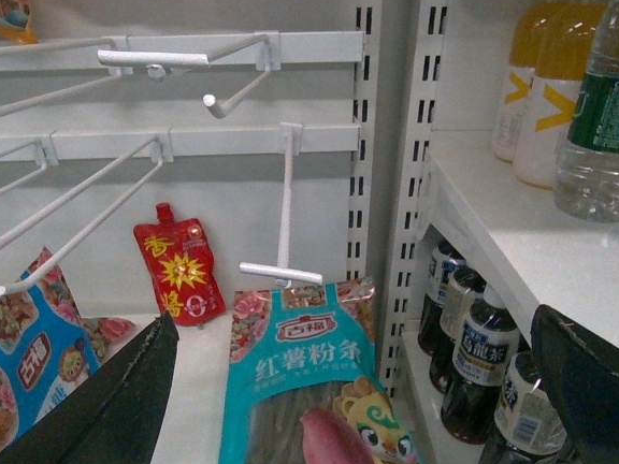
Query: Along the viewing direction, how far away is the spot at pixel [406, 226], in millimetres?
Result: 595
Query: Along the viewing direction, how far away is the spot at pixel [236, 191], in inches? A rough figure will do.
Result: 21
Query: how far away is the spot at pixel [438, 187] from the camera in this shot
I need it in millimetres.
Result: 480
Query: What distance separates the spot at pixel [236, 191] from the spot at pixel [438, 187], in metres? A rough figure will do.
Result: 0.24
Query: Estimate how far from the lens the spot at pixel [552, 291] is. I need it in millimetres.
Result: 284
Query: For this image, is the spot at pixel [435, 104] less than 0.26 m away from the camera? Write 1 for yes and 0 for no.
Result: 0
